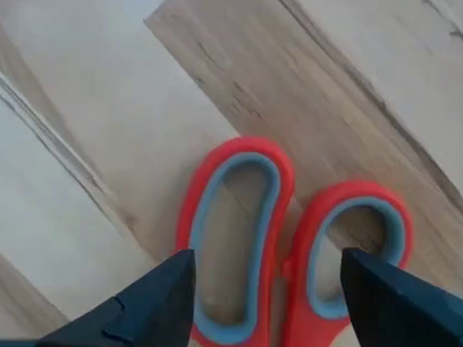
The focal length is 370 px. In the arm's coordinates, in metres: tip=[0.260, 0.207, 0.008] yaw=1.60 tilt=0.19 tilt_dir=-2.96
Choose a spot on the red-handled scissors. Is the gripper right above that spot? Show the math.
Red-handled scissors: at (317, 318)
Spot straight below the gripper: (271, 250)
Offset right in the image ≈ 0.016 m
Offset up in the image ≈ -0.022 m
Image right, in the arm's axes = (cos(yaw), sin(yaw)) = (cos(1.60), sin(1.60)) = (-0.029, 1.000)
Image up, in the arm's axes = (-sin(yaw), cos(yaw)) = (-1.000, -0.029)
Move = offset right × image right + offset up × image up = 0.016 × (-0.029, 1.000) + (-0.022) × (-1.000, -0.029) = (0.022, 0.017) m
Goal = tip + move = (0.260, 0.207) + (0.022, 0.017) = (0.282, 0.224) m
Distance to move = √(0.022² + 0.017²) = 0.028 m
Lined up (within 0.02 m)? 0.028 ≥ 0.02, so no
